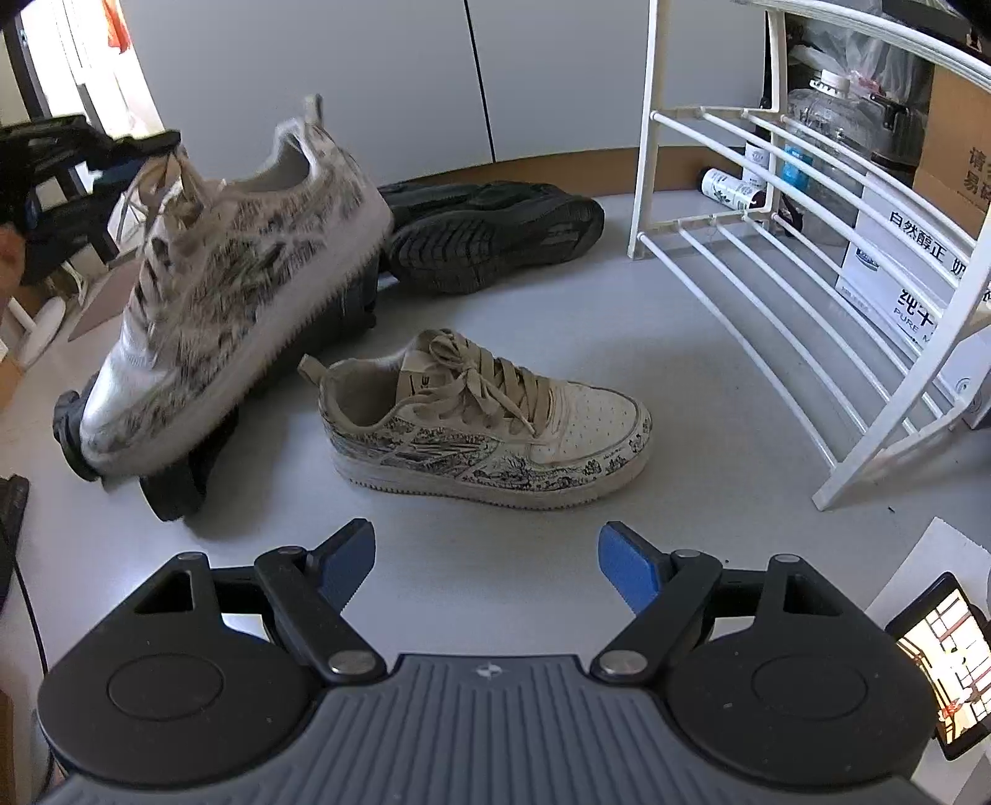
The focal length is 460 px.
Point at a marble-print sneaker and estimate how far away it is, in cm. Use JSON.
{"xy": [438, 417], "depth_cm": 34.2}
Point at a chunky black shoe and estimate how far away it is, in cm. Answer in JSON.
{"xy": [456, 238], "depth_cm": 51.0}
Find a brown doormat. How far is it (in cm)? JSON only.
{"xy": [108, 303], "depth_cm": 89.0}
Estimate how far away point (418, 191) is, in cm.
58.7
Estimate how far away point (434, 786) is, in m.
0.036
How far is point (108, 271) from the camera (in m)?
1.044
